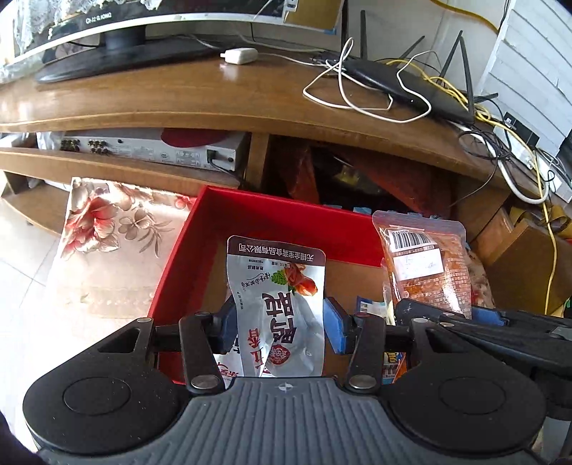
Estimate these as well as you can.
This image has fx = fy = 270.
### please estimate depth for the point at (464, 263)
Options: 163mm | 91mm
163mm

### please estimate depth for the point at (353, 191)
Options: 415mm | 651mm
415mm

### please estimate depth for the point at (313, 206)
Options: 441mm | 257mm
257mm

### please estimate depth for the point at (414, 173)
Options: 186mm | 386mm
386mm

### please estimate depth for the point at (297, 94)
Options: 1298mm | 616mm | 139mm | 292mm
292mm

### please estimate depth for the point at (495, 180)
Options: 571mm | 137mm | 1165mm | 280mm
280mm

